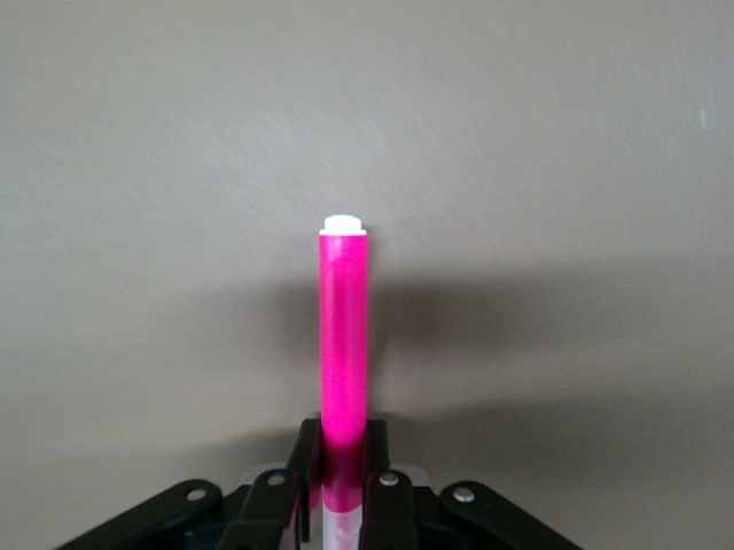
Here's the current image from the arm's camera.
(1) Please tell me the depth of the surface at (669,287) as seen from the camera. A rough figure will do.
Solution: 6 inches
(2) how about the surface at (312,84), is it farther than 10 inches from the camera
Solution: Nope
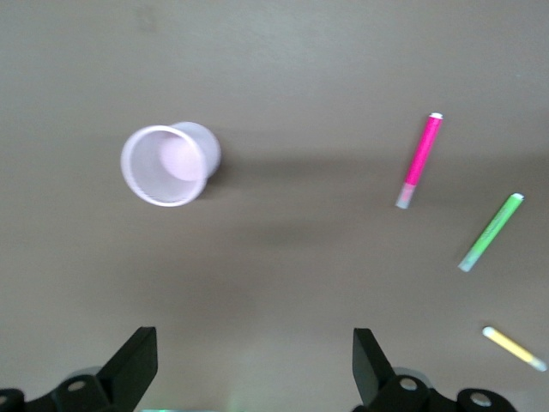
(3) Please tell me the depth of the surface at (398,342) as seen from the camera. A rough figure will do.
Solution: 22 inches
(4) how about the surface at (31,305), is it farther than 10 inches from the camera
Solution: Yep
